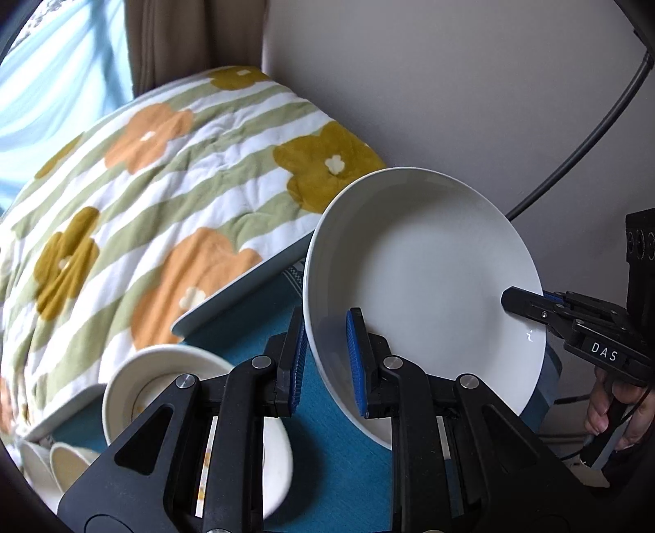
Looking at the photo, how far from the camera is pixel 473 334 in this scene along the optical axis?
0.14 meters

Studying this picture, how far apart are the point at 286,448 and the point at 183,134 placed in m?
0.70

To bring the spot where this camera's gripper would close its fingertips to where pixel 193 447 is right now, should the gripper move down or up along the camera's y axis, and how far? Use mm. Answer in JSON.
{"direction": "down", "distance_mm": 20}

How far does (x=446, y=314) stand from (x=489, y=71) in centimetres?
53.3

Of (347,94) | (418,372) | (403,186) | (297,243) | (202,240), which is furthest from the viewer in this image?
(347,94)

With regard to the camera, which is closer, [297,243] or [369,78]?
[297,243]

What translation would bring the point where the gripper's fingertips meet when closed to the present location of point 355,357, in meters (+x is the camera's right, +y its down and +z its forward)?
(0.010, 0.003, -0.046)

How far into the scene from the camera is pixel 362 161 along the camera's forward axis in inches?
21.89

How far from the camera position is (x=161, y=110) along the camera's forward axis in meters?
0.55

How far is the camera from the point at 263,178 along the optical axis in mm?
514

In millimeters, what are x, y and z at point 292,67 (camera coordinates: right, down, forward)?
(-135, -698, 772)

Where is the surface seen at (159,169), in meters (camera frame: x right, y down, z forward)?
(-0.401, -0.194, 0.483)

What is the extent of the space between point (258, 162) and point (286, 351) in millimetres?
525

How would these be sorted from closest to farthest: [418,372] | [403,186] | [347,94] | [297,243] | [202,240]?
[418,372] → [403,186] → [297,243] → [202,240] → [347,94]

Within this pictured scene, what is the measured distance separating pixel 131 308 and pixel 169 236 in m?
0.16

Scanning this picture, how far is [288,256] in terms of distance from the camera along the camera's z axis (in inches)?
8.91

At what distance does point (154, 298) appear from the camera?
36.8cm

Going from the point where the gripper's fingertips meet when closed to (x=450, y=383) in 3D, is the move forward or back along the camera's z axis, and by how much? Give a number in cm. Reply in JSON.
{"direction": "back", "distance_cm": 6.1}

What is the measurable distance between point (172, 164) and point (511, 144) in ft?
2.56

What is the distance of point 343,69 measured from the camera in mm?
635

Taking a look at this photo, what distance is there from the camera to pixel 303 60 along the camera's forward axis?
2.351 ft

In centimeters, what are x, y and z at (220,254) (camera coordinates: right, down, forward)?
(-19.6, 0.6, 43.4)

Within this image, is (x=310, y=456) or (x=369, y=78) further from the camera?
(x=369, y=78)

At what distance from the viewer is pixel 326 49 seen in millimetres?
618

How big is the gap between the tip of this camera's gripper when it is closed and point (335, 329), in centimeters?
1.7

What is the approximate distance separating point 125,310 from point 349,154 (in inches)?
22.73

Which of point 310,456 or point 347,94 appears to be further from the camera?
point 347,94
